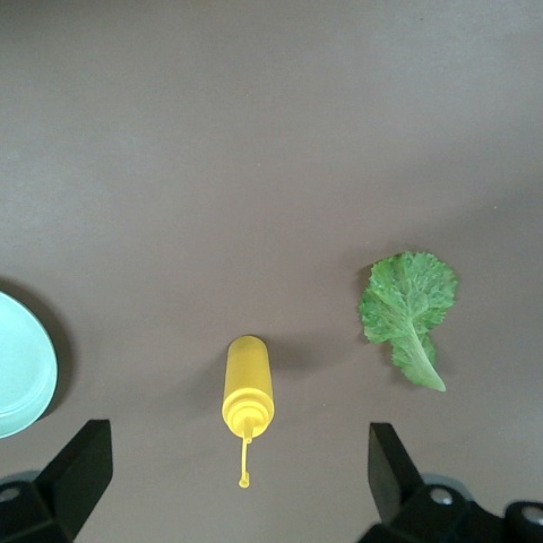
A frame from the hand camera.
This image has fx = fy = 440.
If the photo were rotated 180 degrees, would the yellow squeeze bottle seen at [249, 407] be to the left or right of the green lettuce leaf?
right

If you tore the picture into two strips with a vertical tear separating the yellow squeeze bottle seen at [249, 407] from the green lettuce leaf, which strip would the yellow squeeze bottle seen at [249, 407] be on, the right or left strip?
left

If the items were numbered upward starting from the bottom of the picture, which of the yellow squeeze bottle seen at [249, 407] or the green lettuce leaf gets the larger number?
the green lettuce leaf

